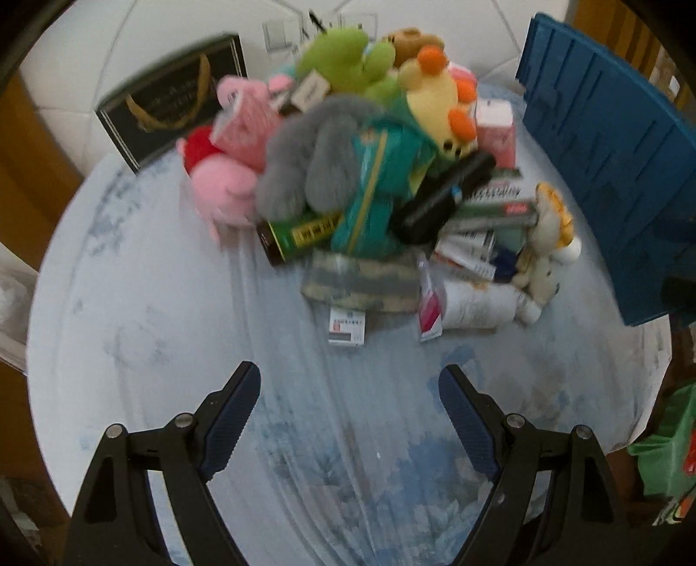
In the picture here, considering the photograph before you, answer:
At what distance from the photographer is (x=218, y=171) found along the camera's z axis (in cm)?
21.8

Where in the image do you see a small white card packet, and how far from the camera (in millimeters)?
(346, 326), 224 millimeters

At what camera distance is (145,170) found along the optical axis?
35.9 centimetres

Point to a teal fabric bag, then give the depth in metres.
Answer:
(374, 187), 0.202 metres

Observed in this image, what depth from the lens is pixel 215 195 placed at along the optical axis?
219mm

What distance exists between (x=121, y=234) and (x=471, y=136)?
0.502 metres

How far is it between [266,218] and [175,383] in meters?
0.195

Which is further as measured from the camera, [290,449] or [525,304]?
[525,304]

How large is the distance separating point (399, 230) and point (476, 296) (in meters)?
0.092

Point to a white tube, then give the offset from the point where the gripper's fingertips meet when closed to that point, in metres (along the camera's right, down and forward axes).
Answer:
[483,300], offset (0.124, -0.030, 0.091)

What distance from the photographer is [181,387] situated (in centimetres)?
22.7

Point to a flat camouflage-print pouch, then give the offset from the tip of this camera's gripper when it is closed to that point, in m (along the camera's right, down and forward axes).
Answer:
[361,278], offset (0.011, -0.048, 0.084)

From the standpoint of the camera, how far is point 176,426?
0.066 m

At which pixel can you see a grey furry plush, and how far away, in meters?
(304, 165), 0.203 meters

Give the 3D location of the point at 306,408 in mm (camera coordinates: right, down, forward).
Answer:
(-37, 102, 225)

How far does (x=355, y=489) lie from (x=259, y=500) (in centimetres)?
9.2

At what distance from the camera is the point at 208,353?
242 millimetres

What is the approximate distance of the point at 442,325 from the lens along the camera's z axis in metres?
0.231

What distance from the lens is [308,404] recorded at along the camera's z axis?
8.93 inches

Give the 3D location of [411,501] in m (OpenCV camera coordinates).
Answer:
(0.060, 0.193, 0.191)

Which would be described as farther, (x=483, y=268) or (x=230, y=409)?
(x=483, y=268)

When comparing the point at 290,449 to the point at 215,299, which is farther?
the point at 215,299

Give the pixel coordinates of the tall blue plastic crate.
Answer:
[609,148]
